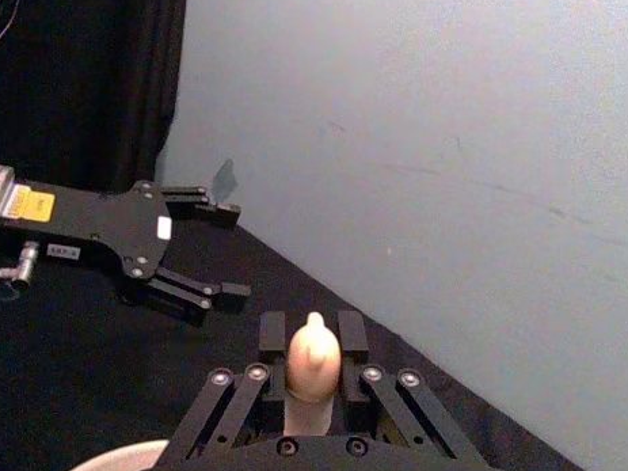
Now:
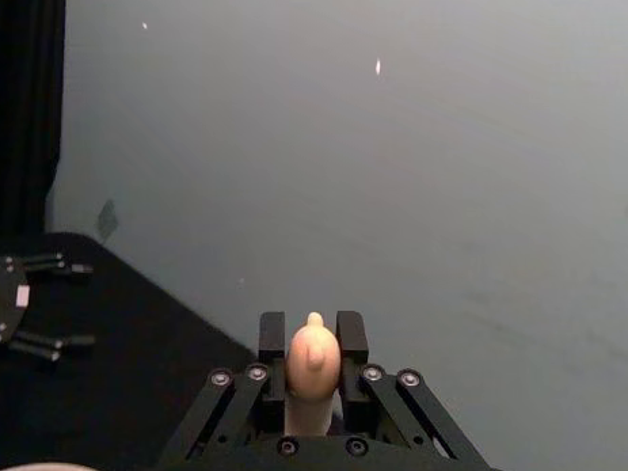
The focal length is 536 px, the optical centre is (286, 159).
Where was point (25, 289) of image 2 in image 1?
[166, 221]
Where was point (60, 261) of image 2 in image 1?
[203, 195]
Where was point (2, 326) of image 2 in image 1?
[141, 259]
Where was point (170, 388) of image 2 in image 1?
hidden
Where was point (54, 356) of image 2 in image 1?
[204, 303]
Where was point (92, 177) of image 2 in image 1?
[210, 135]
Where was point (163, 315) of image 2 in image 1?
[291, 286]
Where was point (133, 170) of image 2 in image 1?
[258, 125]
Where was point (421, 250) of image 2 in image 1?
out of view
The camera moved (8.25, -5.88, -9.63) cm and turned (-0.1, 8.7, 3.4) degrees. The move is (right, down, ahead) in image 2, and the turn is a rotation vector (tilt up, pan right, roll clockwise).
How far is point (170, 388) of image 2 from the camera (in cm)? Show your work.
Same point in image 1: hidden, so can't triangulate
Estimated depth ≈ 54.7 cm
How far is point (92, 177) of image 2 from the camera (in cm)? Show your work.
Same point in image 1: (210, 135)
Lens distortion: small
With the camera's turn undone = (210, 135) rotated by (0.1, -8.7, -3.4) degrees = (123, 140)
Disparity in y = 140 - 177 = -37 px
Pixels from centre = 140 - 159 = -19 px
Depth = (focal length * move down - pixels from centre * move ahead) / disparity = (536 * (-5.88) - (-19) * (-9.63)) / (-37) = (-3151.68 - 182.97) / (-37) = -3334.65 / (-37) = 90.1 cm
